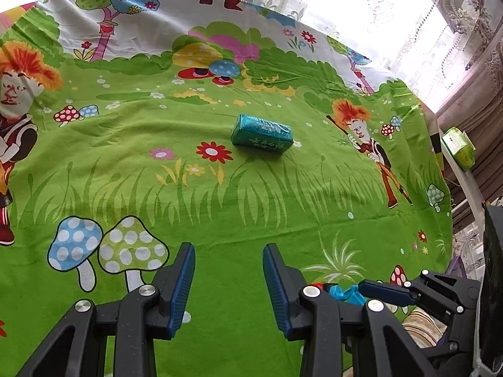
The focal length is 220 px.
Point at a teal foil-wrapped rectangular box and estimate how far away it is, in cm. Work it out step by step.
Position in the image: (254, 132)
Edge pixels: (260, 148), (266, 119)
Size in pixels = √((266 − 260)² + (148 − 119)²) = 30 px
True size ≈ 3.6 cm
Distance from the camera = focal length × true size / size in pixels = 220 × 3.6 / 30 = 26.4 cm
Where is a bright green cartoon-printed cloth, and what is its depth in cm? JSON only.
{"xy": [91, 155], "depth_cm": 20.0}
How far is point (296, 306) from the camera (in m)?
0.07
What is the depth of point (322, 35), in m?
0.44
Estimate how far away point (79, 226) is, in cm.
15.5
